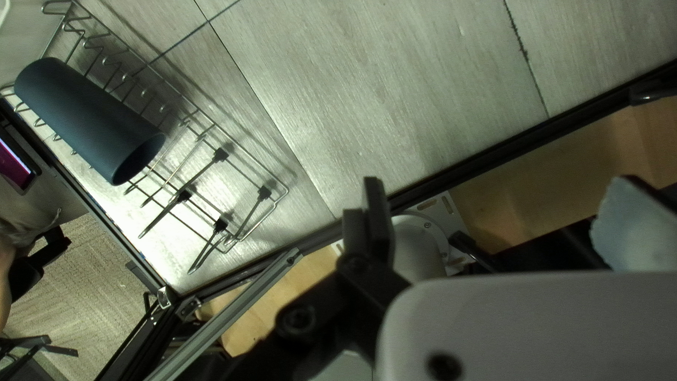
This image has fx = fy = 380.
the cup near (88, 120) how wide 7.2 cm
